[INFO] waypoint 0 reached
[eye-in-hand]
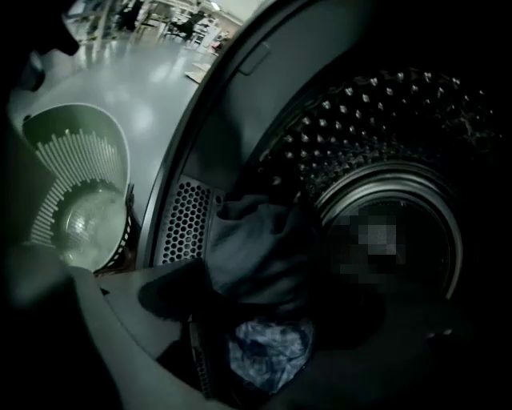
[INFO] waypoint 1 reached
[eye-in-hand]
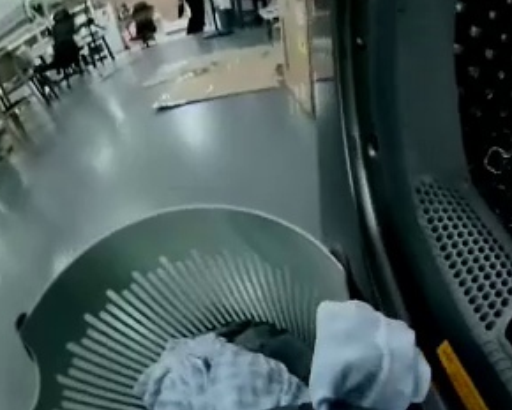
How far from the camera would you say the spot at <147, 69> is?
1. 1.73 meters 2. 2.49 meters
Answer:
2. 2.49 meters
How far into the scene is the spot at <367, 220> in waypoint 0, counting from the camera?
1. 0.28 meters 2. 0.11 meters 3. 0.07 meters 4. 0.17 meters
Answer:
1. 0.28 meters
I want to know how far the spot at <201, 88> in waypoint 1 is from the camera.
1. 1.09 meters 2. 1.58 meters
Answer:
2. 1.58 meters
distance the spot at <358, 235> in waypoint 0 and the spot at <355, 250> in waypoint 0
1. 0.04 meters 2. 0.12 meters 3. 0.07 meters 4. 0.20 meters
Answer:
1. 0.04 meters
